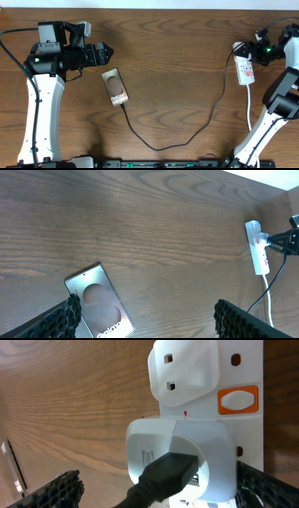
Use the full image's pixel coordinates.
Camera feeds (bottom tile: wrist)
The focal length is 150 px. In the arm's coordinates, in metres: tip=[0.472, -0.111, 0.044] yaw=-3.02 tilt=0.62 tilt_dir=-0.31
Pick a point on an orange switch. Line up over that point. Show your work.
Orange switch: at (238, 399)
Spot straight below the gripper: (181, 451)
Offset right in the image ≈ 0.043 m
Offset up in the image ≈ 0.050 m
Image right, in the arm's axes = (cos(yaw), sin(yaw)) = (cos(-3.02), sin(-3.02)) = (-0.993, -0.121)
Image up, in the arm's axes = (-sin(yaw), cos(yaw)) = (0.121, -0.993)
Move = offset right × image right + offset up × image up = 0.043 × (-0.993, -0.121) + 0.050 × (0.121, -0.993) = (-0.037, -0.055) m
Goal = tip + move = (0.472, -0.111) + (-0.037, -0.055) = (0.435, -0.166) m
Length of the move = √((-0.037)² + (-0.055)²) = 0.066 m
Lined up before moving (within 0.02 m)? 0.066 ≥ 0.02, so no
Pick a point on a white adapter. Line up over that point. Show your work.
White adapter: at (220, 454)
Spot straight below the gripper: (181, 451)
Offset right in the image ≈ 0.040 m
Offset up in the image ≈ 0.025 m
Image right, in the arm's axes = (cos(yaw), sin(yaw)) = (cos(-3.02), sin(-3.02)) = (-0.993, -0.121)
Image up, in the arm's axes = (-sin(yaw), cos(yaw)) = (0.121, -0.993)
Move = offset right × image right + offset up × image up = 0.040 × (-0.993, -0.121) + 0.025 × (0.121, -0.993) = (-0.037, -0.030) m
Goal = tip + move = (0.472, -0.111) + (-0.037, -0.030) = (0.435, -0.141) m
Length of the move = √((-0.037)² + (-0.030)²) = 0.048 m
Lined up before moving (within 0.02 m)? 0.048 ≥ 0.02, so no
